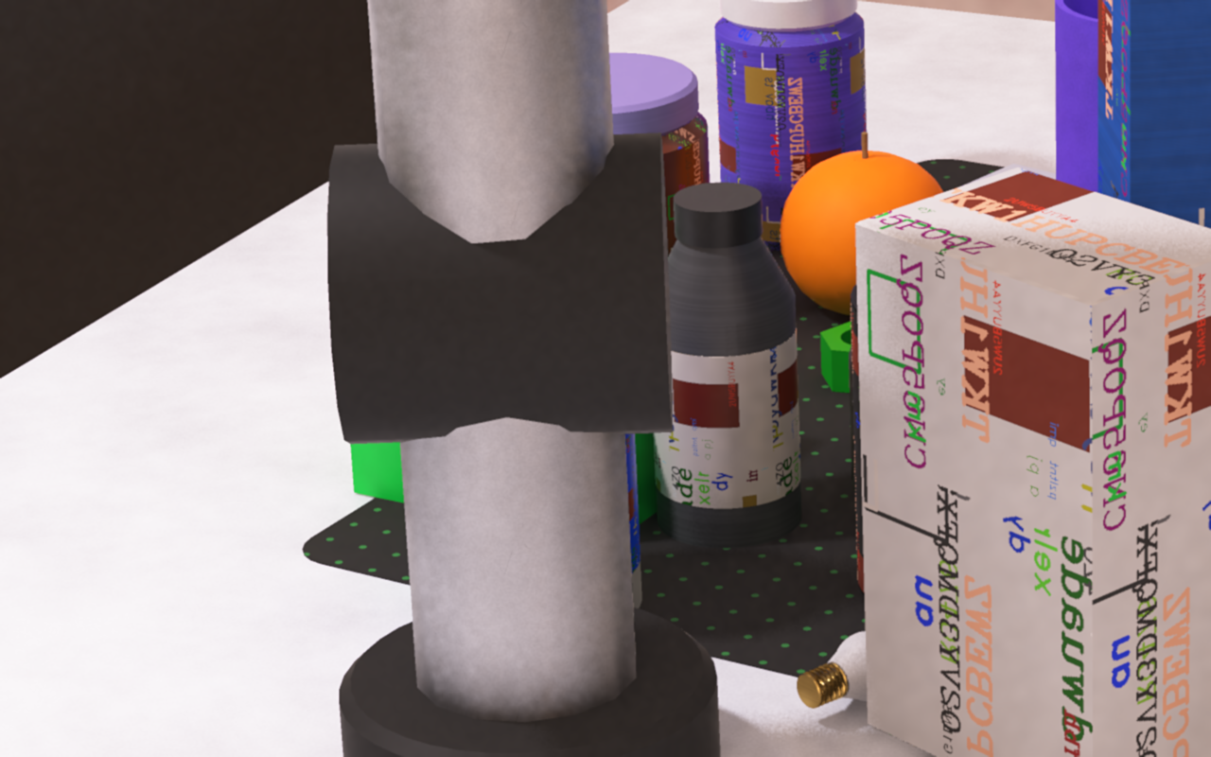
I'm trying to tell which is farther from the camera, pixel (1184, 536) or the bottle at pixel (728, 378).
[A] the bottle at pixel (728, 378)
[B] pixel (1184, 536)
[A]
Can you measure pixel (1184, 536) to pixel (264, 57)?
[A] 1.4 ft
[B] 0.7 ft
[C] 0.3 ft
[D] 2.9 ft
[D]
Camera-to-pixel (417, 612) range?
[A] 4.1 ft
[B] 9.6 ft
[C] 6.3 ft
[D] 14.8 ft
[A]
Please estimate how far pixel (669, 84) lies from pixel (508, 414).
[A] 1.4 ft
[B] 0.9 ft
[A]
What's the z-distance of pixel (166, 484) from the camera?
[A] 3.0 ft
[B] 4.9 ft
[B]
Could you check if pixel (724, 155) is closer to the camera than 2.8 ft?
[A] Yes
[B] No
[B]
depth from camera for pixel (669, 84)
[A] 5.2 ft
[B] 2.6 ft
[A]
